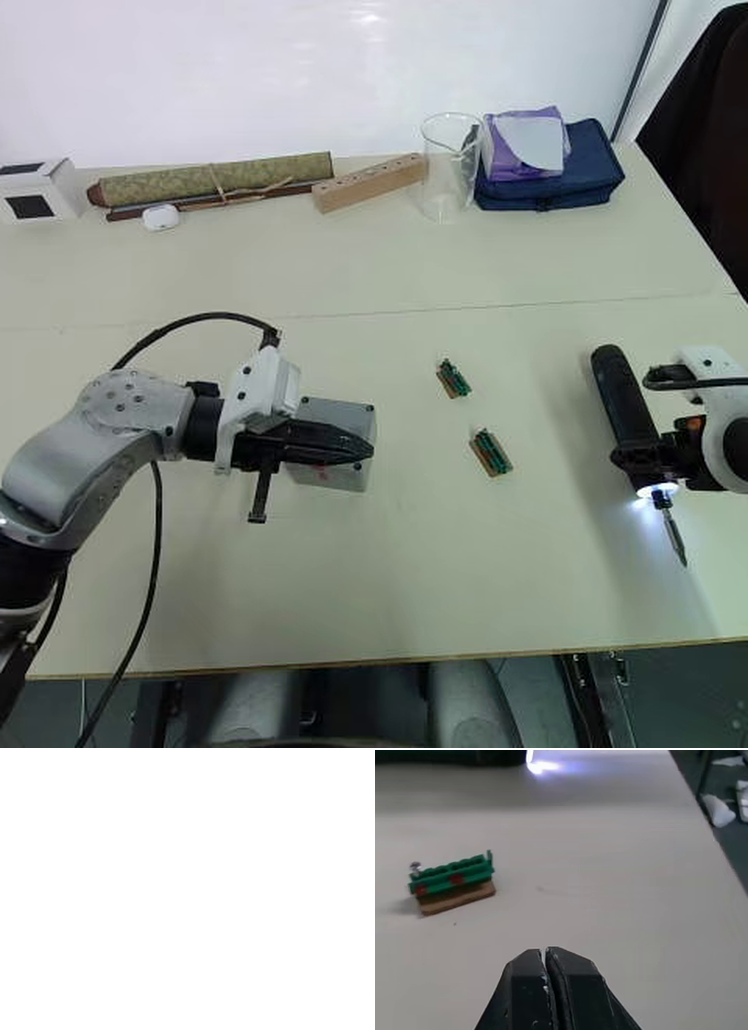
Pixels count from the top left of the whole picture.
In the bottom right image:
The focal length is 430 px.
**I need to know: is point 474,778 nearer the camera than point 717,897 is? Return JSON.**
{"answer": false}

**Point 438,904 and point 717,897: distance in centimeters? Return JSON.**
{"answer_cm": 16.4}

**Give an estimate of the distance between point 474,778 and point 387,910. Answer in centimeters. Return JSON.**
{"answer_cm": 14.7}

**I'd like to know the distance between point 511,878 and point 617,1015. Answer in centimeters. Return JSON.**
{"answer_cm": 19.6}

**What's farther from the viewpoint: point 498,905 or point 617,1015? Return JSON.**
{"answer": "point 498,905"}

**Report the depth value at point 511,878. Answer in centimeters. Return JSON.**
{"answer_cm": 26.1}

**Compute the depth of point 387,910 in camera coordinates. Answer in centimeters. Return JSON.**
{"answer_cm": 23.1}

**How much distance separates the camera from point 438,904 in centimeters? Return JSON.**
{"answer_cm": 23.5}

